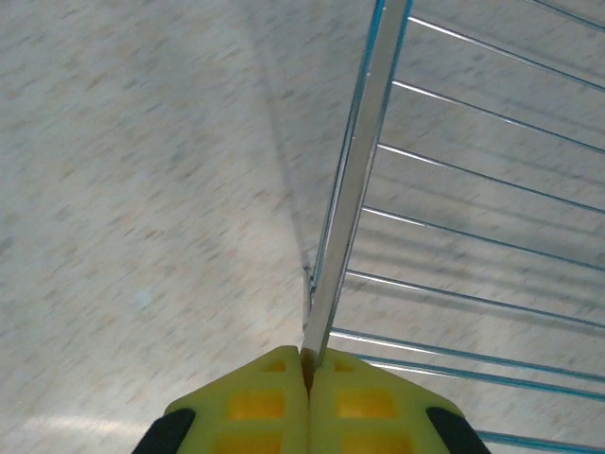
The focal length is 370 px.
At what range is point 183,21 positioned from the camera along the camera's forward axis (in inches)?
6.85

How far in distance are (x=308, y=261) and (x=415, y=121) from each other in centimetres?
9.5

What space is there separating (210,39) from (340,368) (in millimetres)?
164

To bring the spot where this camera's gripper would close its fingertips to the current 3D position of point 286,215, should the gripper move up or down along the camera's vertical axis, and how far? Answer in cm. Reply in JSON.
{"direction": "up", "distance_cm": 4.3}

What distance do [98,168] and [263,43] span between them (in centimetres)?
9.9

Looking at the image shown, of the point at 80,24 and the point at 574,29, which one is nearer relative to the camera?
the point at 80,24

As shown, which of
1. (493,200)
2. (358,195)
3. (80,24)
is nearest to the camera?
(358,195)

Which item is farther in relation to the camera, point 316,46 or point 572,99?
point 572,99

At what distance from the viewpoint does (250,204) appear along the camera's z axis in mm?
185

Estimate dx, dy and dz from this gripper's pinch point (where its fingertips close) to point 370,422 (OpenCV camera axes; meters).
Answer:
(0.009, -0.003, -0.033)

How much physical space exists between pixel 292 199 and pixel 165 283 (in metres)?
0.075

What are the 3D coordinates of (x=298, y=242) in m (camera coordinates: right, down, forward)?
(-0.003, 0.006, 0.190)

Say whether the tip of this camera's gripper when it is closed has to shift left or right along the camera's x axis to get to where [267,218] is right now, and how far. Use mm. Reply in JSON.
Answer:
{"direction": "left", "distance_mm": 19}

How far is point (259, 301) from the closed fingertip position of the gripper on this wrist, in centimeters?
9.8

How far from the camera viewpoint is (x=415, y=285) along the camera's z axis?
204mm

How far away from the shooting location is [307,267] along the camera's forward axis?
192 mm

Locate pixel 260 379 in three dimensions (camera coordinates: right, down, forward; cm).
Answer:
(-0.9, 2.9, 7.3)

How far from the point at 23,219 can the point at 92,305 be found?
4.9 centimetres

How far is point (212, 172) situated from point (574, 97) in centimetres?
21.4

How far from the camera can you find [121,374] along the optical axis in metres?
0.177

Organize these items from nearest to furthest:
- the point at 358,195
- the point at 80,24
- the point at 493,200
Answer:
the point at 358,195, the point at 80,24, the point at 493,200

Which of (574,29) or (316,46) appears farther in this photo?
(574,29)

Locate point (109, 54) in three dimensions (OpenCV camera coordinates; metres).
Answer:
(-0.090, -0.081, 0.169)

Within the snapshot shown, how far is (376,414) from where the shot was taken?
2.80 inches

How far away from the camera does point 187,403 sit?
65 mm

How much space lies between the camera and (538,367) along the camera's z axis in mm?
223

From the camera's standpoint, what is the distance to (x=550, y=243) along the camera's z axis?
0.220 m
